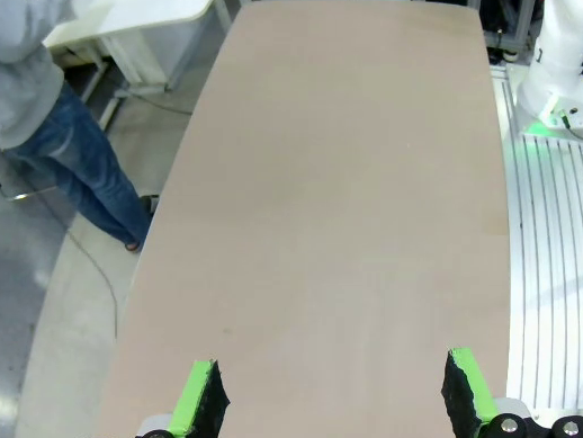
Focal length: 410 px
How far away does the spot at pixel <241, 214> sit from the point where this was shot? A rough figure will do. Write numbers in words.
sixty-eight centimetres
How far is the spot at pixel <286, 152> from where the picture was taken? A rough figure will do. Write numbers in words.
seventy-three centimetres
The spot at pixel <482, 309> is how far from the camera? A rough figure will do. Write numbers in words.
fifty-four centimetres
